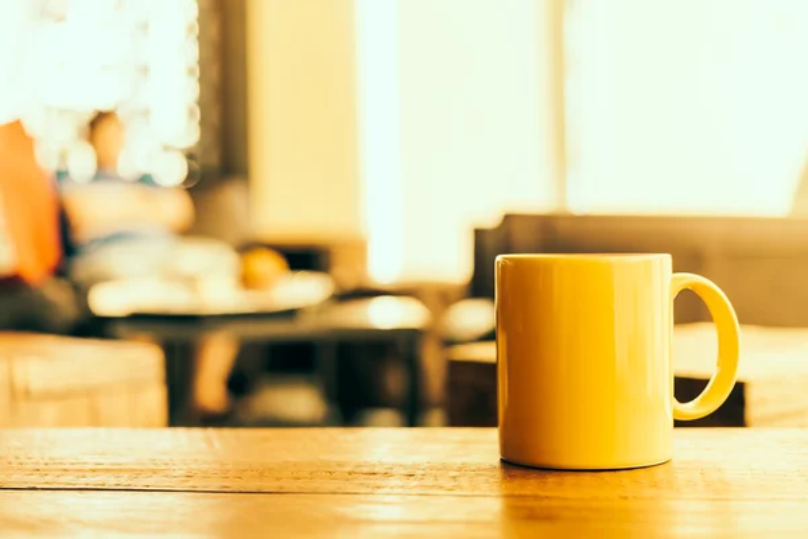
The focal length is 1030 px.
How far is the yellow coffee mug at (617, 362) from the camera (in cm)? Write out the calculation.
Endpoints: (496, 357), (740, 357)
True span ≈ 12.9 cm
Span in pixels = 740 - 496 = 244 px
Depth = focal length * true span / span in pixels = 1030 * 12.9 / 244 = 54.5 cm
